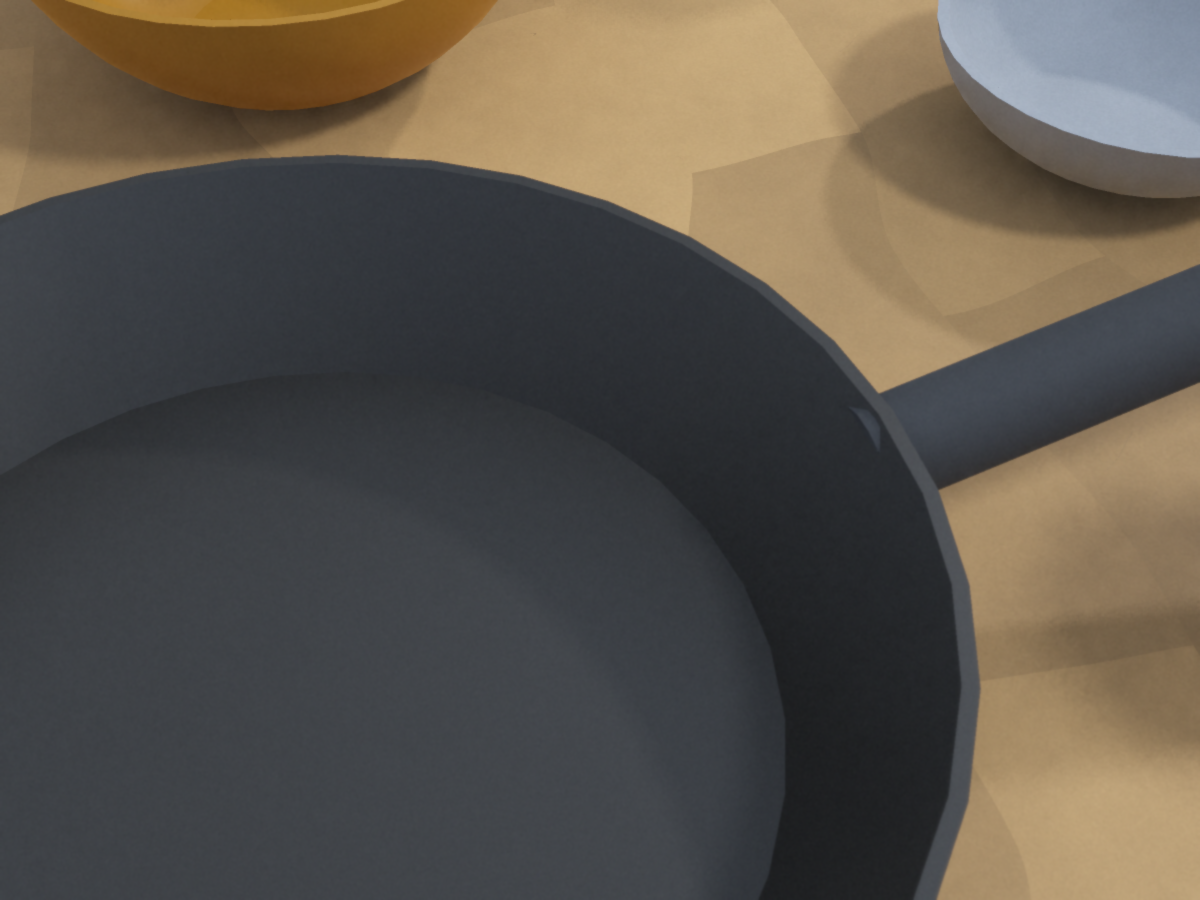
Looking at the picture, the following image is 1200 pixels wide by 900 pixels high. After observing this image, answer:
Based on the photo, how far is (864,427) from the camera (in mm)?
278

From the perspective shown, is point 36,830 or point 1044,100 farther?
point 1044,100

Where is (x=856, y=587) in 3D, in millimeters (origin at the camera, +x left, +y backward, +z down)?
(-47, -273, 25)

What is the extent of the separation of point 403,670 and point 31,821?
0.233 ft

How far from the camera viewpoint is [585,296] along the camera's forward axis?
32.5 cm

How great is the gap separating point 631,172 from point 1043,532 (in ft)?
0.500

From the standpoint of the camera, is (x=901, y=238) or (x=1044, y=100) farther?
(x=1044, y=100)

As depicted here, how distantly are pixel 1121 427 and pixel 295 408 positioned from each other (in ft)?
0.614

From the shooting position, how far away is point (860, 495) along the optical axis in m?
0.278

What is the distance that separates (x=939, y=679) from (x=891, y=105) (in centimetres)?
22.9

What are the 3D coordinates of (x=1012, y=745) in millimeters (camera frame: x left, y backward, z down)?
(-78, -282, 56)

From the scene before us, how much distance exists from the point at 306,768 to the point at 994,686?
13.2 centimetres

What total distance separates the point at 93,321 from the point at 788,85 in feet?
0.692

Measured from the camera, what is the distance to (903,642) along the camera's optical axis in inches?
10.08

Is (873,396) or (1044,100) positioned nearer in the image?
(873,396)

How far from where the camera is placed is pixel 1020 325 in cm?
36.2

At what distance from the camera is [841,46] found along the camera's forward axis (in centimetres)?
44.6

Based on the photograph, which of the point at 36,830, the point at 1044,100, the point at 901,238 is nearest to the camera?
the point at 36,830

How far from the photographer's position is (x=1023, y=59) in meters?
0.430

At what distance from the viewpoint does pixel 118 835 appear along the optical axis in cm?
26.2

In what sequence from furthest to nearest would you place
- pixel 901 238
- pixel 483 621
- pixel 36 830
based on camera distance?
pixel 901 238 → pixel 483 621 → pixel 36 830

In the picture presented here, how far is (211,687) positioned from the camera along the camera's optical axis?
0.284m

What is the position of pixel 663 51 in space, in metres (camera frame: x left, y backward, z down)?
(-0.019, -0.443, -0.119)
